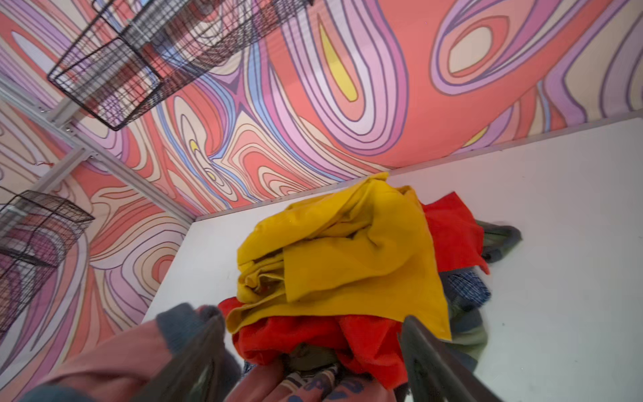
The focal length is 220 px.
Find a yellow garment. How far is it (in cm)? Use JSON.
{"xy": [340, 256], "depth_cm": 23.6}
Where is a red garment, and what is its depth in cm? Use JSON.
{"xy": [456, 232], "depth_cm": 32.7}
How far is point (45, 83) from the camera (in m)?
0.552
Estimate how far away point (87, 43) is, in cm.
46.5
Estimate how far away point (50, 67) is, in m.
0.517
